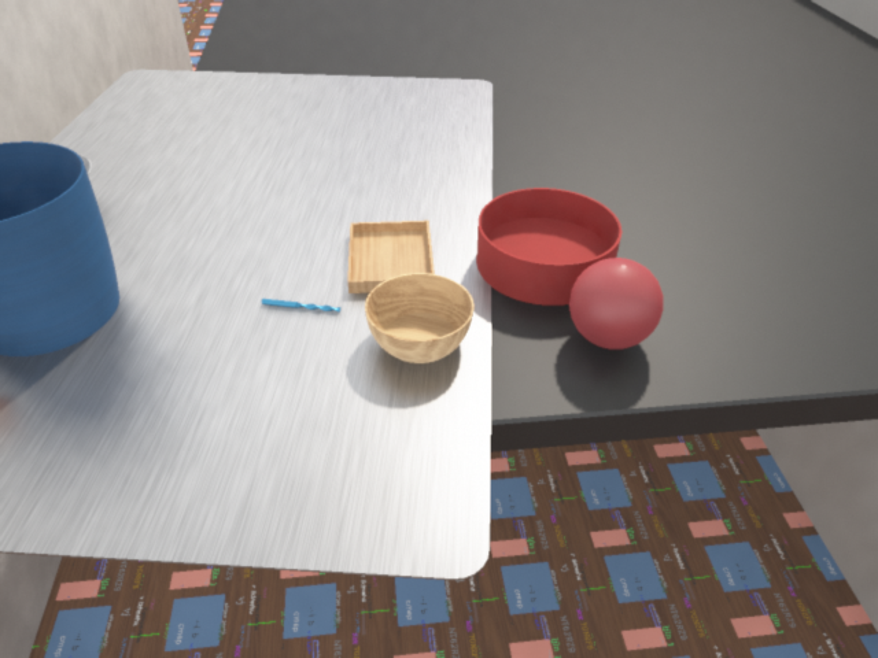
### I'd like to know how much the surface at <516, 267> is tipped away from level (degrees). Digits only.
90

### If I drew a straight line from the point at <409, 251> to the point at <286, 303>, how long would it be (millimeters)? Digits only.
104

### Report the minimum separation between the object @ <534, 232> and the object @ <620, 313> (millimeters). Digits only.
9

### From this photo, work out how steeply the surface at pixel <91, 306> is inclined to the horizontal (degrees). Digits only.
83

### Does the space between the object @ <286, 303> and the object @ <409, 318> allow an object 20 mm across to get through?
yes

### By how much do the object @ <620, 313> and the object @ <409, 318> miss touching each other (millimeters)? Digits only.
61

